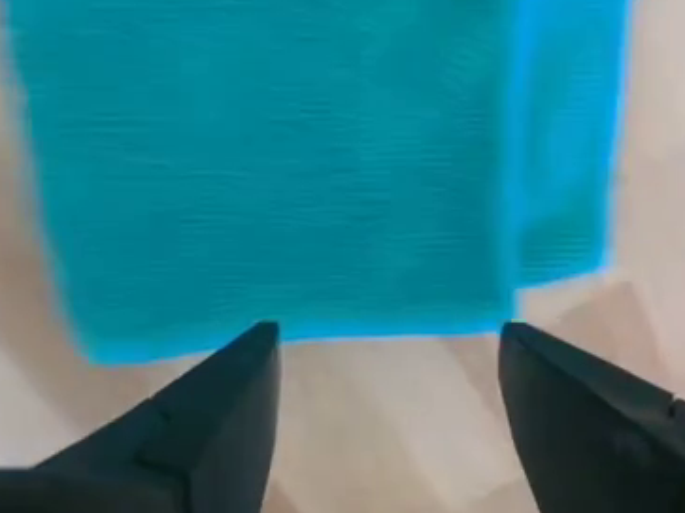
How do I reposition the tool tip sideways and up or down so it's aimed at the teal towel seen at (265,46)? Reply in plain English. The offset is 2.8 centimetres to the left and 4.7 centimetres up.
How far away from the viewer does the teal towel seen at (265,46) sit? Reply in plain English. Estimated at 15.3 centimetres.
